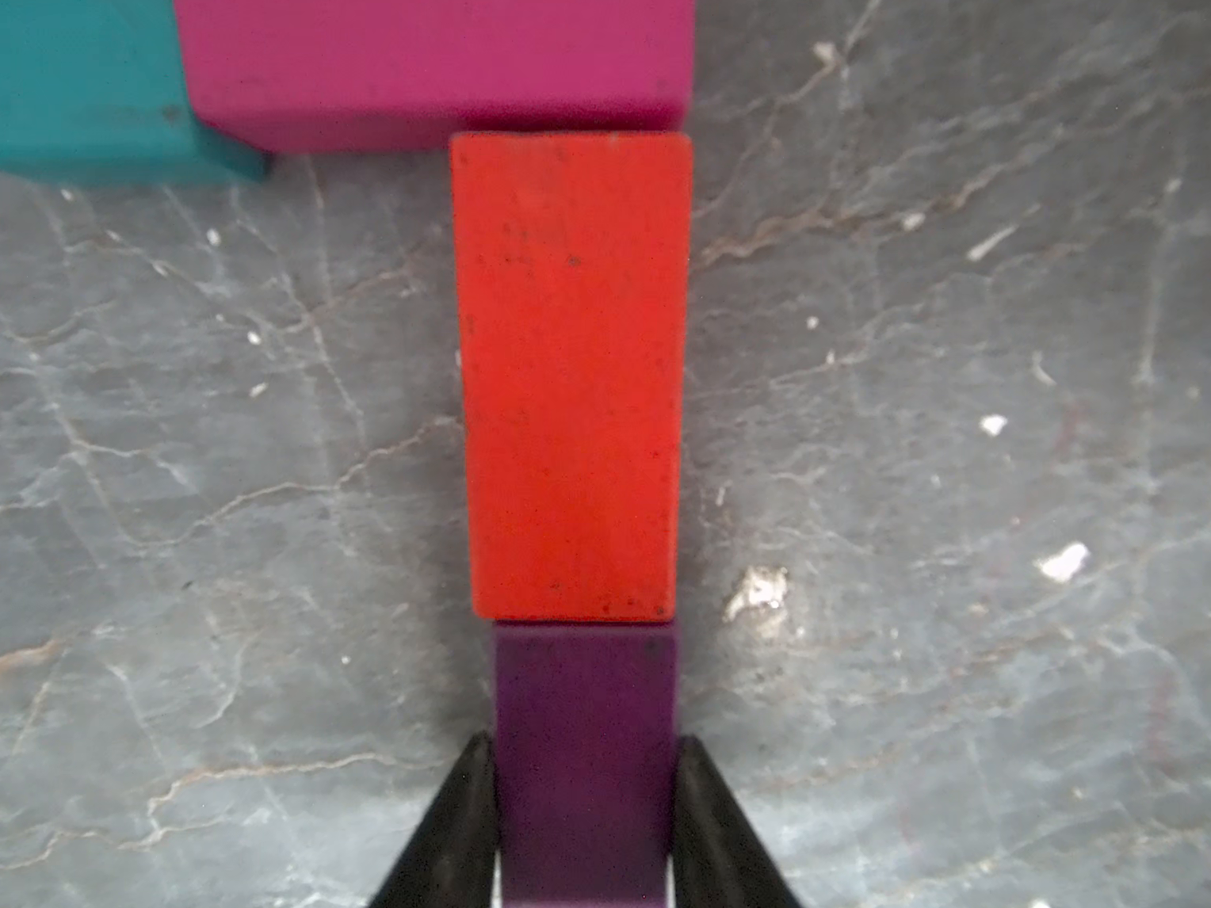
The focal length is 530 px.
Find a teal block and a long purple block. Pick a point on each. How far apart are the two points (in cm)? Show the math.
Teal block: at (61, 74), depth ≈ 6.4 cm
Long purple block: at (584, 732), depth ≈ 8.0 cm
Offset across the image ≈ 10.3 cm
Depth offset = 8.0 - 6.4 = 1.6 cm
Distance = √(offset across the image² + depth offset²) = √(10.3² + 1.6²) = 10.4 cm
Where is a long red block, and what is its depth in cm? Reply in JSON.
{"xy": [600, 444], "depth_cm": 7.1}
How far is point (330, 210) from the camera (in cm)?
8.0
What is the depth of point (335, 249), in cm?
8.1
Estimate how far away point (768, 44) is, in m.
0.074
